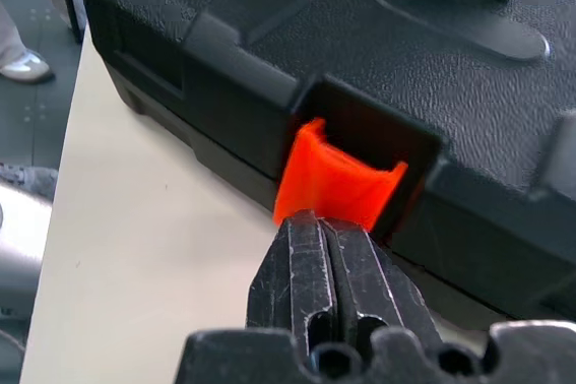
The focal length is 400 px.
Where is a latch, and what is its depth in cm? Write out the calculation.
Pixel: (337, 179)
Opposite edges: (286, 164), (380, 214)
Apparent size = √((380 − 286)² + (214 − 164)²) = 106 px
Actual size ≈ 3.0 cm
Depth = focal length × actual size / apparent size = 400 × 3.0 / 106 = 11.3 cm
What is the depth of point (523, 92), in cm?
11.1
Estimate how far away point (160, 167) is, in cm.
18.3
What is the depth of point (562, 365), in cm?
5.6
